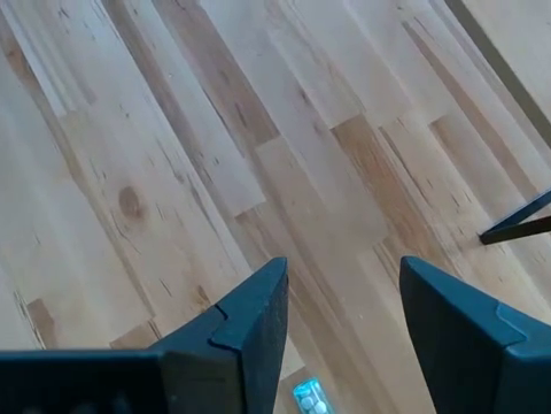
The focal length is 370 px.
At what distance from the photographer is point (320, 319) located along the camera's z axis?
12.88 inches

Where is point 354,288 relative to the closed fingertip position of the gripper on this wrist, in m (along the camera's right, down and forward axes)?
(0.050, 0.055, 0.225)

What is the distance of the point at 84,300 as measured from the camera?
0.334 meters

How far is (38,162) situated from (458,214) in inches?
15.61

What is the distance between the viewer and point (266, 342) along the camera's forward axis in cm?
7.5

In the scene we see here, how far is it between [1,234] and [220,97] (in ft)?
0.746

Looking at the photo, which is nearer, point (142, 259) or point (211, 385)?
point (211, 385)

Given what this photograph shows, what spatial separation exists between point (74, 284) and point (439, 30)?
441 mm

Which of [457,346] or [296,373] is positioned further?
[296,373]

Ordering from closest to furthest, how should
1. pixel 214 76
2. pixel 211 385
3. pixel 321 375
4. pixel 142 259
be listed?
pixel 211 385 → pixel 321 375 → pixel 142 259 → pixel 214 76

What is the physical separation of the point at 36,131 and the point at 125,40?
12.2cm

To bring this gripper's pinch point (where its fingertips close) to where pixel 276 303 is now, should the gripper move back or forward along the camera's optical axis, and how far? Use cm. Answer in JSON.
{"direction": "back", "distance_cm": 2.6}

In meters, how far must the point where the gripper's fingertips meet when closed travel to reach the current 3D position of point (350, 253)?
0.238

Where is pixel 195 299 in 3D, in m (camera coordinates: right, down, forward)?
(-0.068, 0.080, 0.332)

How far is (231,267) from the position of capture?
1.110 feet

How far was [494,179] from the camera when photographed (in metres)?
0.354

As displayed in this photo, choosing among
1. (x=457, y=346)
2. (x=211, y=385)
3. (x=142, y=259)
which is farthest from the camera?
(x=142, y=259)

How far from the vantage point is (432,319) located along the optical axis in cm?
8.1

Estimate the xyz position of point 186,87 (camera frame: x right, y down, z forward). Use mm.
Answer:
(-86, -117, 377)

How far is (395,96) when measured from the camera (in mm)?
374

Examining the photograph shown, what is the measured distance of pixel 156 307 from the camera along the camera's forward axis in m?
0.332

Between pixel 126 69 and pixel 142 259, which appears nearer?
pixel 142 259

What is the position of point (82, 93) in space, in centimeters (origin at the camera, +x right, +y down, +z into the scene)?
(-18.4, -10.8, 37.7)

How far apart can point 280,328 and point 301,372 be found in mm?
255

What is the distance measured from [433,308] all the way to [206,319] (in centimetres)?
4.9

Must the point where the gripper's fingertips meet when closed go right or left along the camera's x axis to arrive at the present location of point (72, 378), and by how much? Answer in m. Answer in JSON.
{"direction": "left", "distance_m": 0.041}

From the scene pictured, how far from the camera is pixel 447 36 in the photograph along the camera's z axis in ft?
1.280
